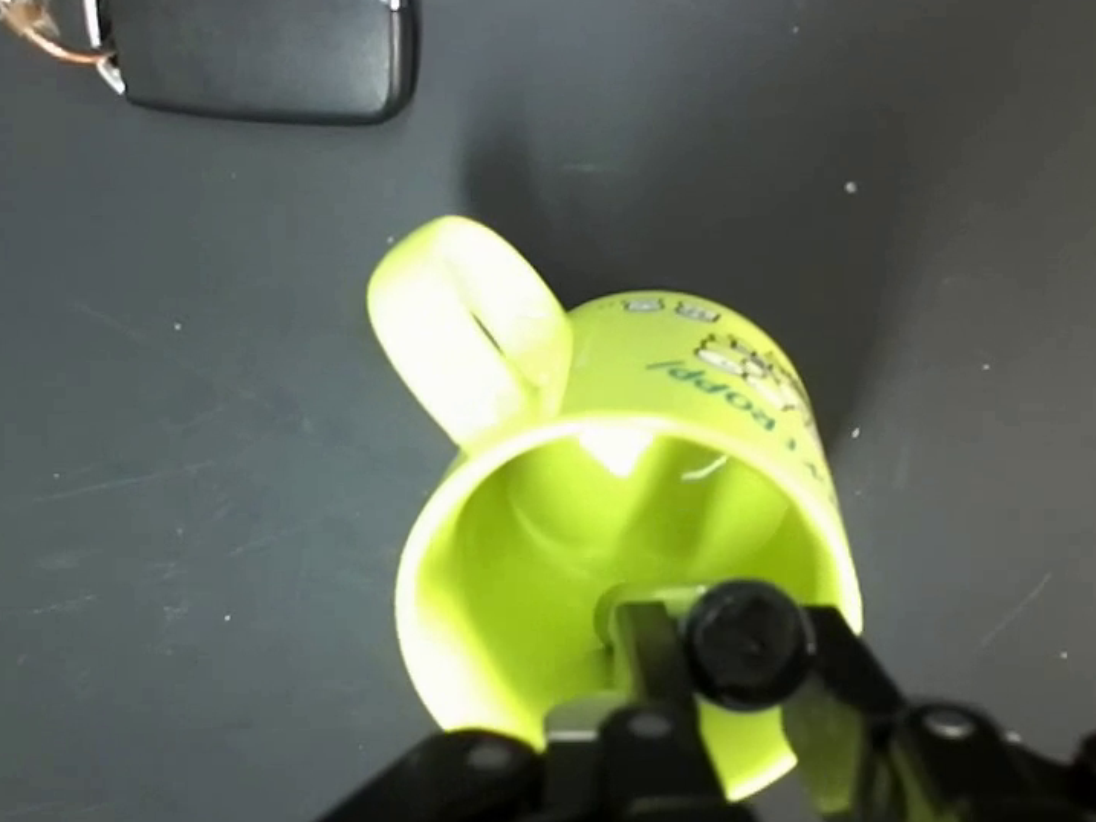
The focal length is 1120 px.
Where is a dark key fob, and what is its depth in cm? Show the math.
Location: (262, 58)
Edge pixels: (115, 59), (413, 59)
Apparent span = 413 - 115 = 298 px
Physical span ≈ 6.9 cm
Depth = focal length * physical span / apparent span = 1120 * 6.9 / 298 = 25.9 cm
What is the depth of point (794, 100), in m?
0.252
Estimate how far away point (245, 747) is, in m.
0.360
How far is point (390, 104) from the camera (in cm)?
25.3
